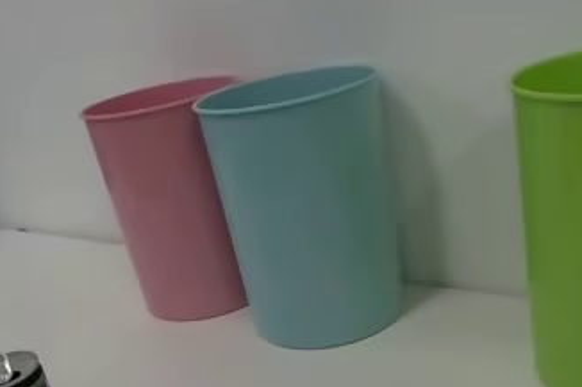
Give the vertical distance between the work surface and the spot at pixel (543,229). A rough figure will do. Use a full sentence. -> Measured up from the work surface, the spot at pixel (543,229) is at 0.13 m.
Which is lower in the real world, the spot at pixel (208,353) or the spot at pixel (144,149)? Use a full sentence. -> The one that's lower is the spot at pixel (208,353).
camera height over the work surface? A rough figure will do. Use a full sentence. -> The camera is 0.31 m above the work surface.
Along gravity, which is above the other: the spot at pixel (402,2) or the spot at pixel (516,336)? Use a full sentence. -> The one that's higher is the spot at pixel (402,2).
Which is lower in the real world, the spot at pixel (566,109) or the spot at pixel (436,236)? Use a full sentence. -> Of the spot at pixel (566,109) and the spot at pixel (436,236), the spot at pixel (436,236) is lower.
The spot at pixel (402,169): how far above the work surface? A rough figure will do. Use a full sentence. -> Relative to the work surface, the height of the spot at pixel (402,169) is 0.12 m.
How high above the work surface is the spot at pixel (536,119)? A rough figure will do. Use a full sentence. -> Measured up from the work surface, the spot at pixel (536,119) is at 0.21 m.
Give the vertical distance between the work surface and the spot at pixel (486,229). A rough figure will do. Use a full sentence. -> The spot at pixel (486,229) is 0.07 m above the work surface.
